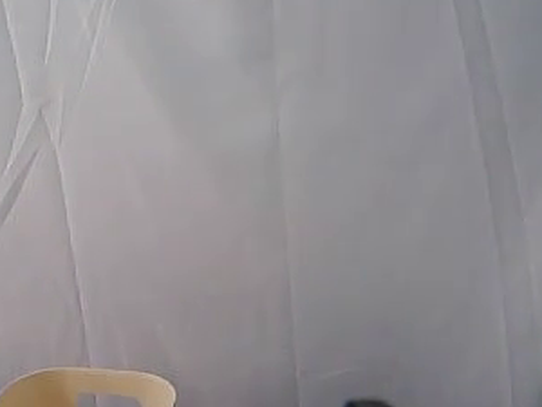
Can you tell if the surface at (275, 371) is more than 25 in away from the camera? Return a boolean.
True
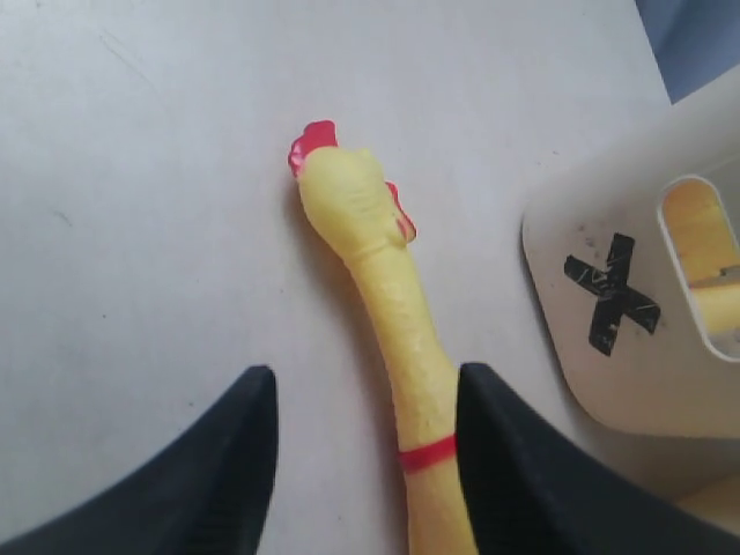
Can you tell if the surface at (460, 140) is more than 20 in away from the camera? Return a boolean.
False
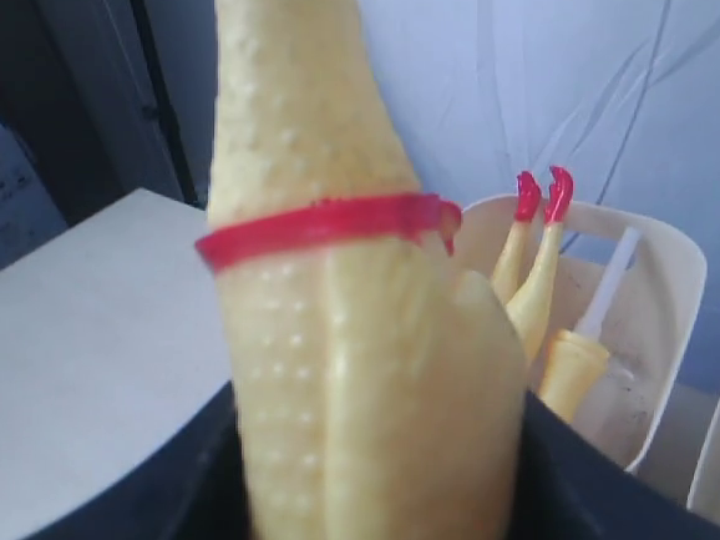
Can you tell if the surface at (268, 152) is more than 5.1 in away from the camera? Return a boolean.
False
